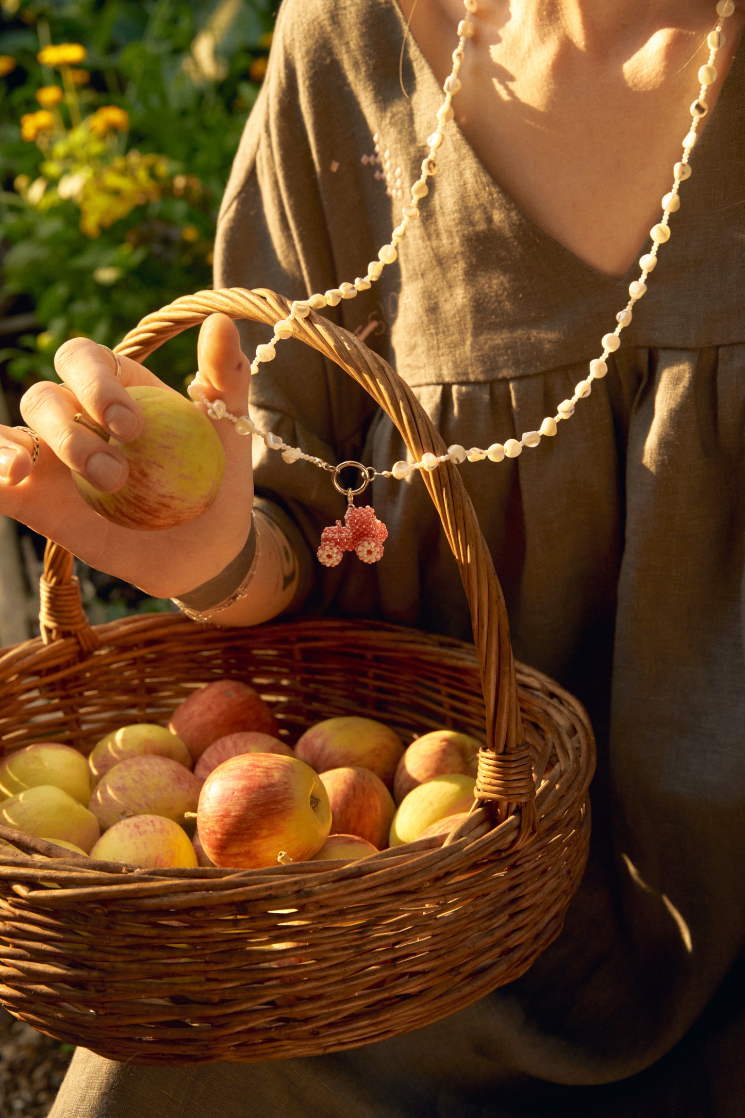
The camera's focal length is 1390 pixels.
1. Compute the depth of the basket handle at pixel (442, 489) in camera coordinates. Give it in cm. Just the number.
60
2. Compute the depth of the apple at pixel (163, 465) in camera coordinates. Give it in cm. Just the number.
63
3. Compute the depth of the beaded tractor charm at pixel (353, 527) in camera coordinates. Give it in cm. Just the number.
66
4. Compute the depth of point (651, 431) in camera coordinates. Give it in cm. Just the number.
73
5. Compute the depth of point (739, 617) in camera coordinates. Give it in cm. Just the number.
74
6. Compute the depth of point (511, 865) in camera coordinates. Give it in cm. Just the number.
61
